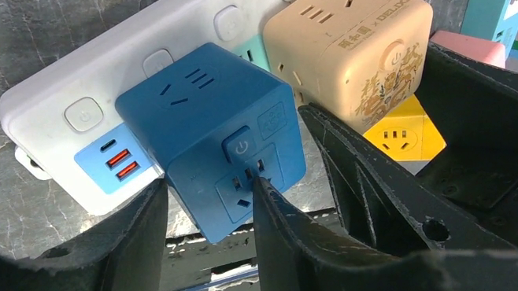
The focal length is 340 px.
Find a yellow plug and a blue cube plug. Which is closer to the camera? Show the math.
Yellow plug: at (405, 135), depth: about 26.1 cm
Blue cube plug: at (208, 113), depth: about 13.3 cm
Comparison: 13.3 < 26.1
Closer to the camera: blue cube plug
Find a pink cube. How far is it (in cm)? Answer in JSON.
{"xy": [483, 50], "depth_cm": 28.7}
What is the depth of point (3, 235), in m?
0.197
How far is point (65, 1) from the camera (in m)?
0.158
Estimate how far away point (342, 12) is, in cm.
15.8
